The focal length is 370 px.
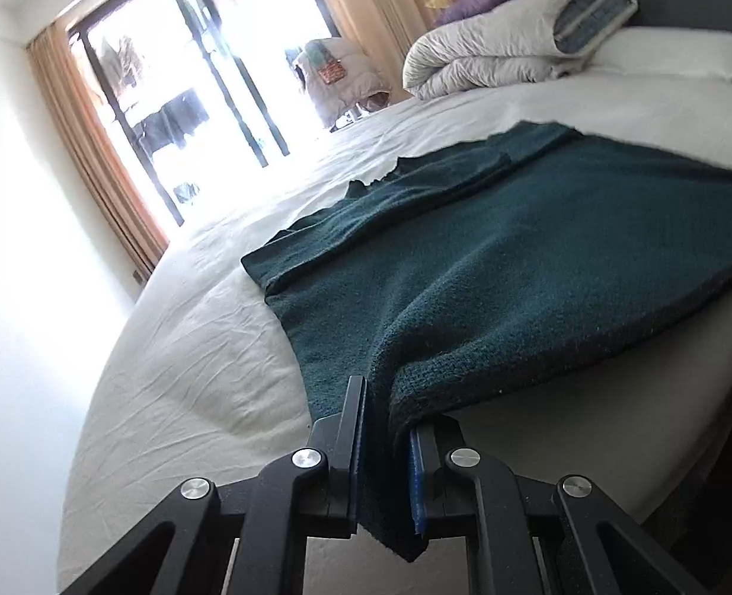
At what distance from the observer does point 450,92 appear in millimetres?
1449

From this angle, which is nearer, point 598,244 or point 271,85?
point 598,244

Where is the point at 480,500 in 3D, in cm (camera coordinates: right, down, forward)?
(2.3, 4.2, 6.3)

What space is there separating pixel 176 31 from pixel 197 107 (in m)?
0.734

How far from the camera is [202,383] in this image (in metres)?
0.344

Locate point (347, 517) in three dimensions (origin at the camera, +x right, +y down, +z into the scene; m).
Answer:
(-0.004, 0.046, 0.065)

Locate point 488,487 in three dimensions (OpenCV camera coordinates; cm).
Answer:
(2.5, 4.0, 6.6)

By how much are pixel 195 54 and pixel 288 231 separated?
2774 millimetres

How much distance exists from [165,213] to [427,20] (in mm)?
2676

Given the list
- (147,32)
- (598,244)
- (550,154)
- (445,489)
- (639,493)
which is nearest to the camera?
(445,489)

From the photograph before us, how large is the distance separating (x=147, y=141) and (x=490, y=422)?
3162 mm

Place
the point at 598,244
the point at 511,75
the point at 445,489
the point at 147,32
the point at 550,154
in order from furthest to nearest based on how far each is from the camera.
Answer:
the point at 147,32 > the point at 511,75 > the point at 550,154 > the point at 598,244 > the point at 445,489

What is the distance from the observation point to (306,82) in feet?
7.316

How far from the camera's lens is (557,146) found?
17.08 inches

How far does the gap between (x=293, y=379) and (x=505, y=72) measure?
4.367ft

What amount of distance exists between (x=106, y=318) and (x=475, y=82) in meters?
2.240

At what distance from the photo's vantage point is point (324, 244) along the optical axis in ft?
1.506

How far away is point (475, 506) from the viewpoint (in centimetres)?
6.4

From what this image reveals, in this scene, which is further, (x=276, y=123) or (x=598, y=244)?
(x=276, y=123)

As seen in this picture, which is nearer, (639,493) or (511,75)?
(639,493)

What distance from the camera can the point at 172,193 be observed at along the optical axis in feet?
8.638

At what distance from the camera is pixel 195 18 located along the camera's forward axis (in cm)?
202.5

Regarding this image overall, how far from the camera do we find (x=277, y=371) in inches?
12.27
